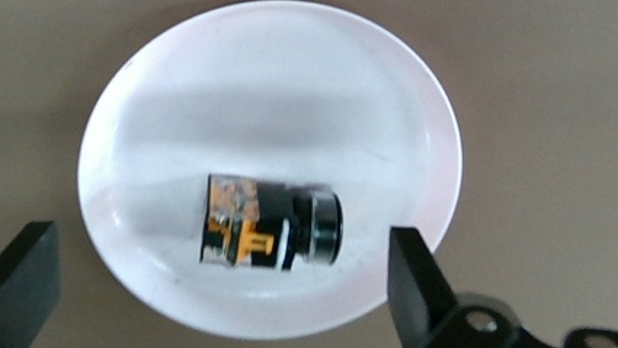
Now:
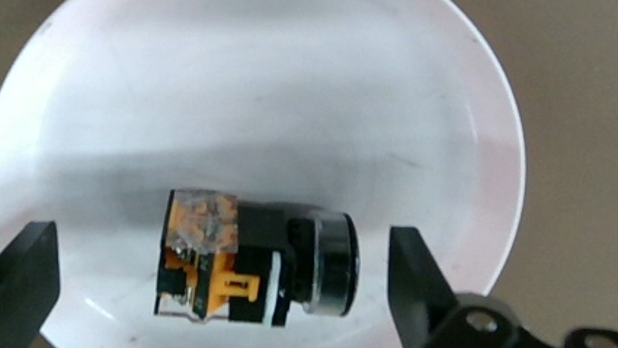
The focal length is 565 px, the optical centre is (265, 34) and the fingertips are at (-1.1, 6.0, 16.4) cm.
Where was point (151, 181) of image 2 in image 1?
[194, 166]
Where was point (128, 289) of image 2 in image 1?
[175, 244]
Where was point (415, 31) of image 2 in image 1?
[387, 67]
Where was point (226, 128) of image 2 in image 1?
[249, 130]
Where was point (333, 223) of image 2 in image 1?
[325, 200]
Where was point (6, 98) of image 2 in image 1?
[98, 112]
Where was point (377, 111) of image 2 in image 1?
[359, 121]
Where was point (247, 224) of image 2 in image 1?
[264, 200]
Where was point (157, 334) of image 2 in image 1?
[197, 277]
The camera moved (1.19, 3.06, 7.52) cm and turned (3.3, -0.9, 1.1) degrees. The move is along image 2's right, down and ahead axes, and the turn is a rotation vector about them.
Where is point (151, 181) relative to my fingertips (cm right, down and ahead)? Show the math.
Same point in image 1: (194, 166)
Lens distortion: small
Without the rotation = (194, 166) rotated by (-3.3, 0.9, -1.1) degrees = (205, 202)
Disparity in x = 205 - 151 = 54 px
Pixels from centre = 205 - 265 = -60 px
Depth = (focal length * move right - pixels from centre * move ahead) / disparity = (565 * 1.19 - (-60) * 7.52) / 54 = (672.35 - (-451.2)) / 54 = 1123.55 / 54 = 20.8 cm
Right of the camera = (x - centre x) * depth / focal length = (151 - 265) * 20.8 / 565 = -4.2 cm
Down from the camera = (y - centre y) * depth / focal length = (181 - 34) * 20.8 / 565 = 5.4 cm
Offset = (right, down, depth) - fingertips = (-4.2, 5.4, 20.8) - (-1.1, 6.0, 16.4) = (-3.1, -0.6, 4.4) cm
Between the fingers? no
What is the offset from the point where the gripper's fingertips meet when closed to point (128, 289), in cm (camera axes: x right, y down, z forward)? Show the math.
Same point in image 1: (175, 244)
Lens distortion: small
Without the rotation = (175, 244) rotated by (-3.3, 0.9, -1.1) degrees = (187, 283)
Disparity in x = 187 - 128 = 59 px
Pixels from centre = 187 - 265 = -78 px
Depth = (focal length * move right - pixels from centre * move ahead) / disparity = (565 * 1.19 - (-78) * 7.52) / 59 = (672.35 - (-586.56)) / 59 = 1258.91 / 59 = 21.3 cm
Right of the camera = (x - centre x) * depth / focal length = (128 - 265) * 21.3 / 565 = -5.2 cm
Down from the camera = (y - centre y) * depth / focal length = (289 - 34) * 21.3 / 565 = 9.6 cm
Offset = (right, down, depth) - fingertips = (-5.2, 9.6, 21.3) - (-1.1, 6.0, 16.4) = (-4.1, 3.6, 4.9) cm
Between the fingers? no
